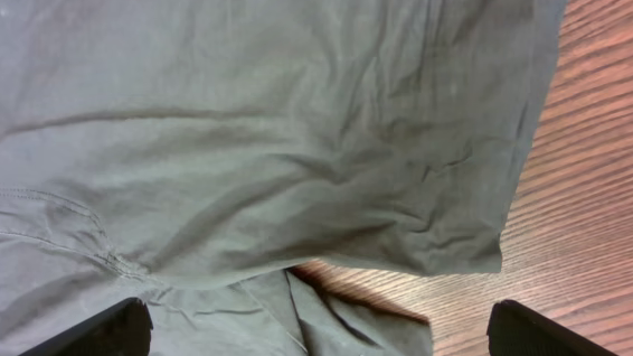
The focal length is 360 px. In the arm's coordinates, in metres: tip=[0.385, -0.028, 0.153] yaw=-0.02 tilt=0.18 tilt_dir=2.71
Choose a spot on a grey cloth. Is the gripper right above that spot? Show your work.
Grey cloth: at (224, 132)
Spot straight below the gripper: (360, 156)
Offset right in the picture ≈ -0.093 m
Offset up in the picture ≈ 0.013 m
Picture right, in the arm's axes = (cos(yaw), sin(yaw)) = (cos(-0.02), sin(-0.02)) = (1.000, -0.020)
Picture up, in the arm's axes = (-sin(yaw), cos(yaw)) = (0.020, 1.000)
Move = offset right × picture right + offset up × picture up = -0.093 × (1.000, -0.020) + 0.013 × (0.020, 1.000) = (-0.093, 0.015) m
Goal = tip + move = (0.385, -0.028) + (-0.093, 0.015) = (0.292, -0.013) m
Length of the move = √((-0.093)² + 0.015²) = 0.094 m
Lined up (within 0.02 m)? 0.094 ≥ 0.02, so no
